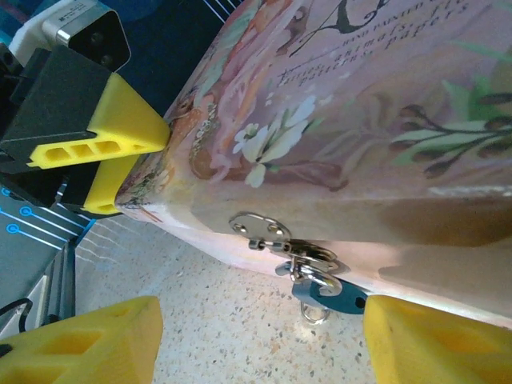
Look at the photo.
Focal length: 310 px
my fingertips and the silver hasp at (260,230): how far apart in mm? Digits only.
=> 24
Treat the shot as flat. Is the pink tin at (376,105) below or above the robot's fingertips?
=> above
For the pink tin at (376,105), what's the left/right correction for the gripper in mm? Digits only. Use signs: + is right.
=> 24
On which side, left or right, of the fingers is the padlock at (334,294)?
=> right
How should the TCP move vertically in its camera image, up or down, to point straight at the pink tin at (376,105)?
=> up
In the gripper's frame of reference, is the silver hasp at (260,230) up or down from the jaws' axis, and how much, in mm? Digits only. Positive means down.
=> -21
